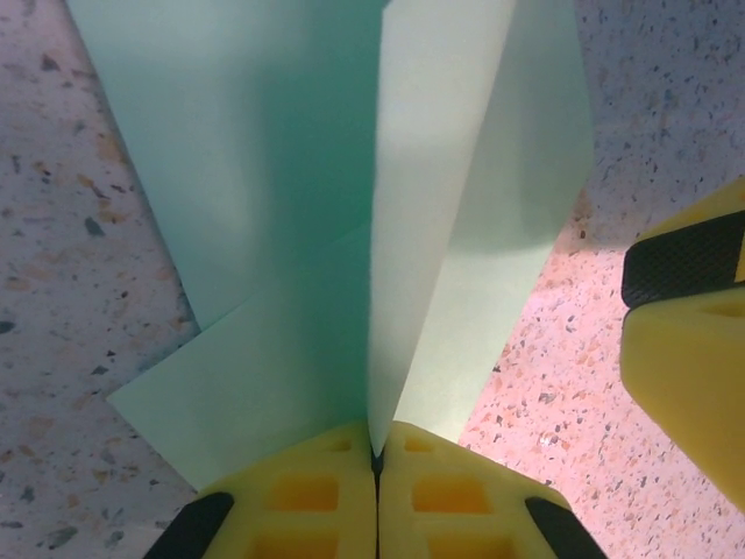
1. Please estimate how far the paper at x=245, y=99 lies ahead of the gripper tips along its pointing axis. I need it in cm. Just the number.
1
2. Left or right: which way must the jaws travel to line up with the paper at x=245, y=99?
left
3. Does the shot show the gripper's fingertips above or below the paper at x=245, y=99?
below
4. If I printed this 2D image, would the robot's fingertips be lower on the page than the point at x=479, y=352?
yes
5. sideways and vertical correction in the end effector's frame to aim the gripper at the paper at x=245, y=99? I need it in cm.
2 to the left; 7 up
